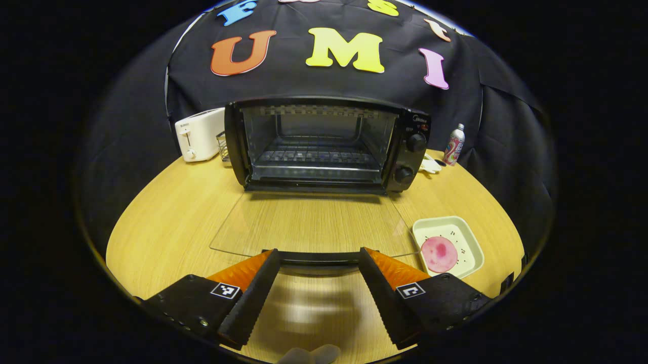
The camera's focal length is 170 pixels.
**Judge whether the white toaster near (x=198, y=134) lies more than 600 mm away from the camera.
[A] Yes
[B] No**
B

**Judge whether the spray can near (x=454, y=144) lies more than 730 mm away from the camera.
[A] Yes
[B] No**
B

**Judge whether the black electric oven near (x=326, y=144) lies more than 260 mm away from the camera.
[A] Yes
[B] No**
A

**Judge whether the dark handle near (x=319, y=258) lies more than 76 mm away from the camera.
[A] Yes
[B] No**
A

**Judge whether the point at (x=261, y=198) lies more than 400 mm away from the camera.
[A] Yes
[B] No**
B

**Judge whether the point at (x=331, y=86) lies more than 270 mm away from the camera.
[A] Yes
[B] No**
A

